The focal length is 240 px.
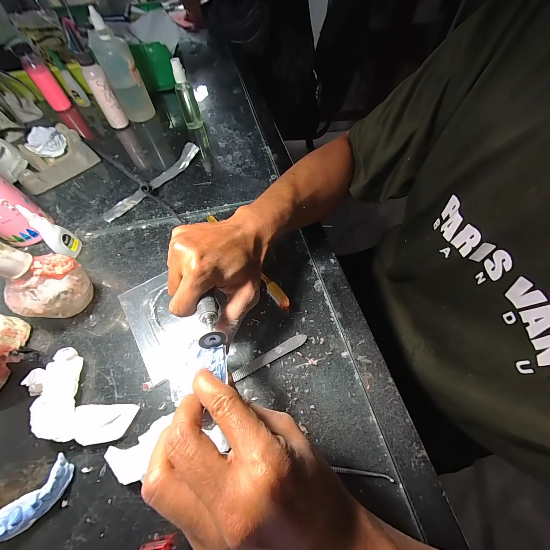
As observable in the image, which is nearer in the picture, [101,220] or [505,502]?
[101,220]

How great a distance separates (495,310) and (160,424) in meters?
0.33

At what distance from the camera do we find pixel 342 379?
0.838ft

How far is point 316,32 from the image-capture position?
127.0cm

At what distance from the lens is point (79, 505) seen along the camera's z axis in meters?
0.21

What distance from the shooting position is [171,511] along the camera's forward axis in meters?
0.12

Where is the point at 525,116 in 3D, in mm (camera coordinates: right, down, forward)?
(176, -111, 169)

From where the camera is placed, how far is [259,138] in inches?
18.84

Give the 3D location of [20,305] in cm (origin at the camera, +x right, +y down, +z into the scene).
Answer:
(-26.4, 3.2, 25.0)

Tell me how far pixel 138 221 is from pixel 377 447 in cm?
42.4

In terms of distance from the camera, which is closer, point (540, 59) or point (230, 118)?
point (540, 59)

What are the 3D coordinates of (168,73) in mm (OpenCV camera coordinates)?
(-250, -474, 566)

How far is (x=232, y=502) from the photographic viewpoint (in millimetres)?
117

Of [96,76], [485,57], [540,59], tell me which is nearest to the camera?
[540,59]

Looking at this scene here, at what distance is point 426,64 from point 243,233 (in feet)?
0.85

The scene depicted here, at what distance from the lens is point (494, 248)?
0.20 m

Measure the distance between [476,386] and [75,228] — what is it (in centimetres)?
55.9

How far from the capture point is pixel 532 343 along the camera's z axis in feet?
0.62

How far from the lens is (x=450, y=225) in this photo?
0.23 meters

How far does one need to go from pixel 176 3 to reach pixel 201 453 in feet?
4.58

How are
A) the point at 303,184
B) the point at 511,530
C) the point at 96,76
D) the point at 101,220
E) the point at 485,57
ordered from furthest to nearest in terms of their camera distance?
the point at 511,530
the point at 96,76
the point at 101,220
the point at 303,184
the point at 485,57

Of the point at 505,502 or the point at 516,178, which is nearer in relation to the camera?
the point at 516,178

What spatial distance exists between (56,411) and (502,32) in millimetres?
497
